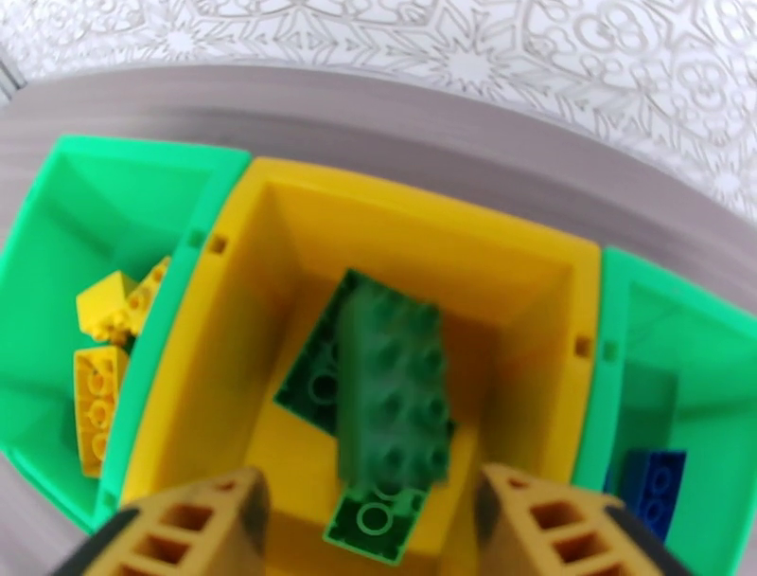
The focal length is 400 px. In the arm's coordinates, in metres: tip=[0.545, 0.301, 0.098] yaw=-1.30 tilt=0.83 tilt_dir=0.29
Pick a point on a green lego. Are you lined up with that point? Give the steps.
Green lego: at (393, 415)
Where the gripper would land if lowered straight down: (386, 464)
Error right in the image ~ 0.003 m
Error up in the image ~ 0.021 m
Image right, in the arm's axes = (cos(yaw), sin(yaw)) = (cos(-1.30), sin(-1.30)) = (0.267, -0.964)
Image up, in the arm's axes = (-sin(yaw), cos(yaw)) = (0.964, 0.267)
Move = error right * image right + error up * image up = 0.003 * (0.267, -0.964) + 0.021 * (0.964, 0.267) = (0.021, 0.003) m
New position = tip + move = (0.545, 0.301) + (0.021, 0.003) = (0.566, 0.304) m
Distance to move = sqrt(0.021**2 + 0.003**2) = 0.021 m
Lined up (within 0.02 m)? 0.021 >= 0.02, so no
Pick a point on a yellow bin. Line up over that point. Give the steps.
Yellow bin: at (514, 282)
Where the gripper would land if lowered straight down: (386, 464)
Error right in the image ~ 0.046 m
Error up in the image ~ 0.064 m
Image right, in the arm's axes = (cos(yaw), sin(yaw)) = (cos(-1.30), sin(-1.30)) = (0.267, -0.964)
Image up, in the arm's axes = (-sin(yaw), cos(yaw)) = (0.964, 0.267)
Move = error right * image right + error up * image up = 0.046 * (0.267, -0.964) + 0.064 * (0.964, 0.267) = (0.074, -0.027) m
New position = tip + move = (0.545, 0.301) + (0.074, -0.027) = (0.619, 0.274) m
Distance to move = sqrt(0.074**2 + (-0.027)**2) = 0.079 m
Lined up before the move (within 0.02 m)? 0.079 >= 0.02, so no
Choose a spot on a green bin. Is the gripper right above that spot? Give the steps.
Green bin: at (112, 205)
Where the gripper would land if lowered straight down: (386, 464)
Error right in the image ~ -0.140 m
Error up in the image ~ 0.117 m
Image right, in the arm's axes = (cos(yaw), sin(yaw)) = (cos(-1.30), sin(-1.30)) = (0.267, -0.964)
Image up, in the arm's axes = (-sin(yaw), cos(yaw)) = (0.964, 0.267)
Move = error right * image right + error up * image up = -0.140 * (0.267, -0.964) + 0.117 * (0.964, 0.267) = (0.075, 0.166) m
New position = tip + move = (0.545, 0.301) + (0.075, 0.166) = (0.620, 0.467) m
Distance to move = sqrt(0.075**2 + 0.166**2) = 0.182 m
Lined up (within 0.02 m)? 0.182 >= 0.02, so no
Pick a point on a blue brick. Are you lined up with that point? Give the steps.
Blue brick: at (653, 473)
Where the gripper would land if lowered straight down: (386, 464)
Error right in the image ~ 0.129 m
Error up in the image ~ -0.021 m
Image right, in the arm's axes = (cos(yaw), sin(yaw)) = (cos(-1.30), sin(-1.30)) = (0.267, -0.964)
Image up, in the arm's axes = (-sin(yaw), cos(yaw)) = (0.964, 0.267)
Move = error right * image right + error up * image up = 0.129 * (0.267, -0.964) + (-0.021) * (0.964, 0.267) = (0.014, -0.130) m
New position = tip + move = (0.545, 0.301) + (0.014, -0.130) = (0.559, 0.171) m
Distance to move = sqrt(0.014**2 + (-0.130)**2) = 0.131 m
Lined up (within 0.02 m)? 0.131 >= 0.02, so no
